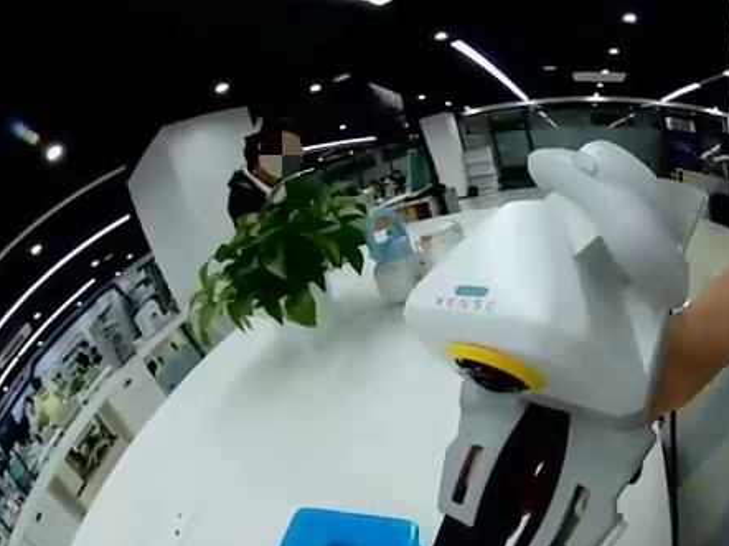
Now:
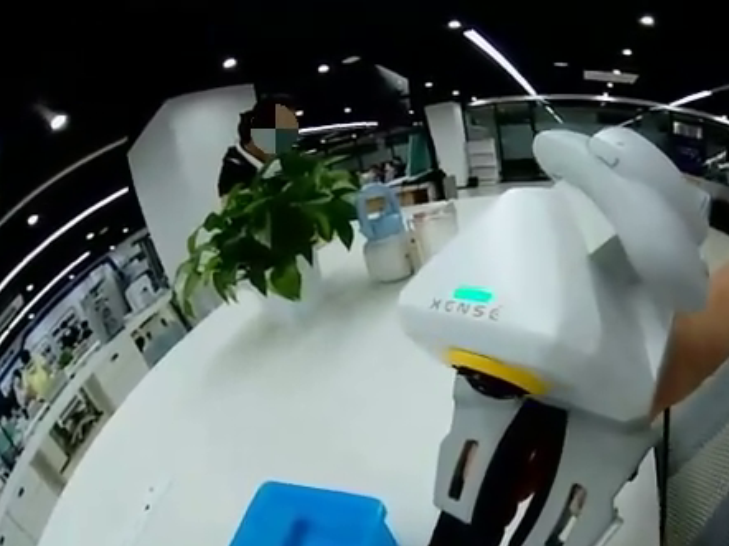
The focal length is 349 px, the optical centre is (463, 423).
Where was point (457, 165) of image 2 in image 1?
[456, 176]
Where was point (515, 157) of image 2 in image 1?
[512, 164]
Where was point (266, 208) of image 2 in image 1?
[276, 239]
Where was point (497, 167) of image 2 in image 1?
[495, 175]
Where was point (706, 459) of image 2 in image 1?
[713, 468]
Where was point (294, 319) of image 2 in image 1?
[310, 344]
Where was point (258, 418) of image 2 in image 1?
[283, 444]
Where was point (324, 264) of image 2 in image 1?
[335, 288]
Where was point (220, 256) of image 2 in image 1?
[233, 286]
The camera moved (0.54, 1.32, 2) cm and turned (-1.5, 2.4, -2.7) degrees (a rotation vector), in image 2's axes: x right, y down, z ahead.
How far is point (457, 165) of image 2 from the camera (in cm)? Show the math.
Same point in image 1: (456, 176)
Lens distortion: too large to triangulate
Depth ≈ 418.4 cm
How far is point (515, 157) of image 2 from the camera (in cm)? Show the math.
Same point in image 1: (512, 164)
Lens distortion: too large to triangulate
Depth ≈ 412.6 cm
